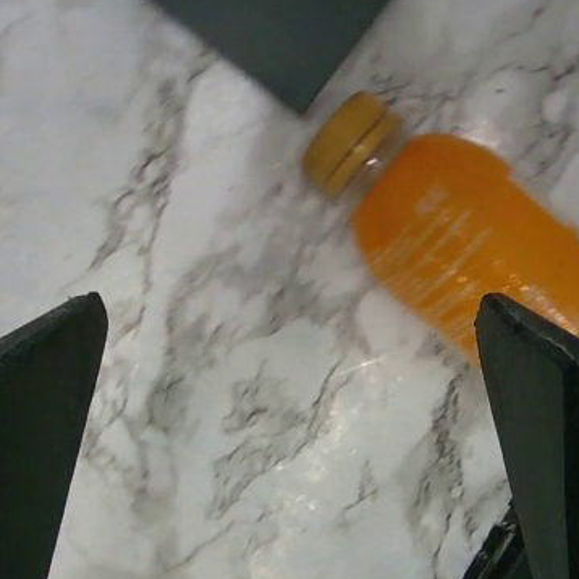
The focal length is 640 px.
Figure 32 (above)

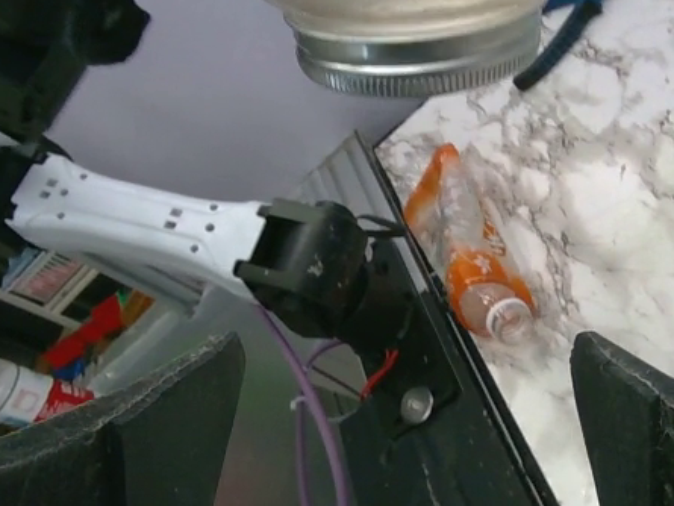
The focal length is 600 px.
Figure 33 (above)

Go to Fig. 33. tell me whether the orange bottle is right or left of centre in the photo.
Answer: right
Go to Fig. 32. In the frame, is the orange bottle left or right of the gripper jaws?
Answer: right
